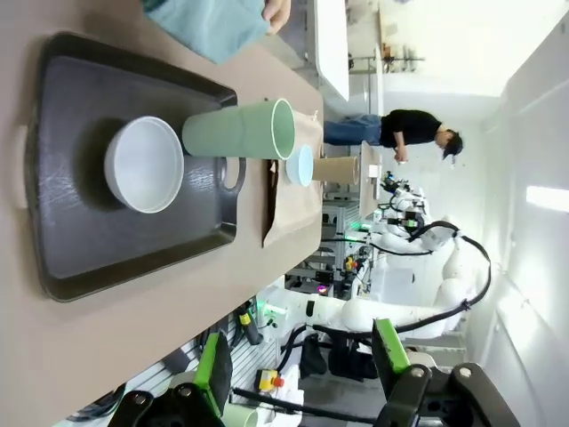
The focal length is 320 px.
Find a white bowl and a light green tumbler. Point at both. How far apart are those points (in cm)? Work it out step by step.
White bowl: at (145, 156), depth ≈ 41.3 cm
Light green tumbler: at (255, 131), depth ≈ 45.4 cm
Gap in the image plane ≈ 15.6 cm
Depth gap = 45.4 − 41.3 = 4.1 cm
Total distance = √(gap in the image plane² + depth gap²) = √(15.6² + 4.1²) = 16.1 cm
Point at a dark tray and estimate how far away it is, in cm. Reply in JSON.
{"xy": [95, 244], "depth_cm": 37.4}
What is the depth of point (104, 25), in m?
0.32
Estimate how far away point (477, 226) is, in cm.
505.6
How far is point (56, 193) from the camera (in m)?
0.31
